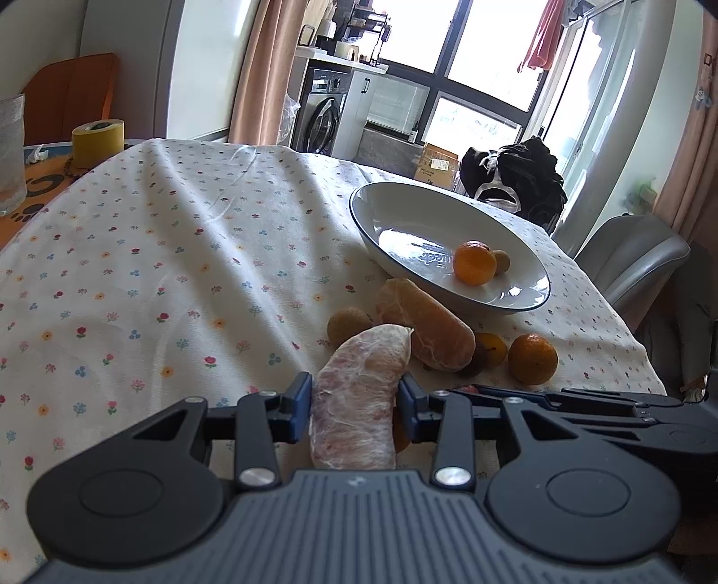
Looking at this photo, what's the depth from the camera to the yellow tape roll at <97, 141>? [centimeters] 29.6cm
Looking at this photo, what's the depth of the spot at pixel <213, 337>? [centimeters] 18.3cm
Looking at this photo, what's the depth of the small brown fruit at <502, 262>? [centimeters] 31.5cm
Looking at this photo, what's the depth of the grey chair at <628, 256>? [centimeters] 87.5cm
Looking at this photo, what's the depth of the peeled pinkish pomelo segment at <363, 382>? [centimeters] 13.0cm
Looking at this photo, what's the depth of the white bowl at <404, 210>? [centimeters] 35.1cm
